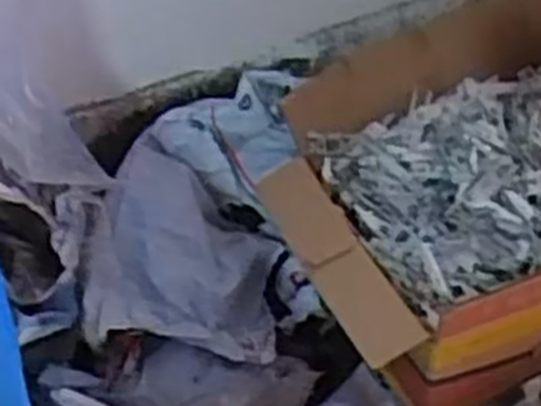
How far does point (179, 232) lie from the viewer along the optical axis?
1.061 m

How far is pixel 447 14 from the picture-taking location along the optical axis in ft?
3.625

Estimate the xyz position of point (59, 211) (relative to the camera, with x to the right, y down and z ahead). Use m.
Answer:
(-0.203, 0.008, 0.987)

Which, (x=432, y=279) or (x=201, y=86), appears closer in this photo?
(x=432, y=279)

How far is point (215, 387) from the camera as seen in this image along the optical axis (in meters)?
1.061

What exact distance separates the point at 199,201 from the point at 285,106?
13.9 centimetres

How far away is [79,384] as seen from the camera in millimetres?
1048

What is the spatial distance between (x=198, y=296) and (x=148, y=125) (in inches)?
7.50

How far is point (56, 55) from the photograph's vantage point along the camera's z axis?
3.698ft

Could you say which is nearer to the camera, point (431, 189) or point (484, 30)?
point (431, 189)

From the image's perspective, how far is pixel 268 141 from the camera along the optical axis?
3.604 ft

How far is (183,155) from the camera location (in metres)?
1.071

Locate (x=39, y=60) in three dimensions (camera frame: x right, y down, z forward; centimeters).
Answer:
(-25.7, -15.9, 114.0)

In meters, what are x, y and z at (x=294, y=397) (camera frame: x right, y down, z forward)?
(0.025, 0.206, 1.051)

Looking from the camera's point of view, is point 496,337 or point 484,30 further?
point 484,30

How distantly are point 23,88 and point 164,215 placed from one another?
0.194 metres

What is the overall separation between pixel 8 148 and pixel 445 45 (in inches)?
18.99

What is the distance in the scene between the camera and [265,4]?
3.668ft

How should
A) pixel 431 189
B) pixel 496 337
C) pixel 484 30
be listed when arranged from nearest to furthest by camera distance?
pixel 496 337, pixel 431 189, pixel 484 30

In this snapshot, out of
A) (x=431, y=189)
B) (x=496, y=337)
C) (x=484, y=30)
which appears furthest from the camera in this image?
(x=484, y=30)

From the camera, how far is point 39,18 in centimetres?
106.8

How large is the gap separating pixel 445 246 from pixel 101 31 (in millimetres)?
444

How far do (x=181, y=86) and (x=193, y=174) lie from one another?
0.104 metres
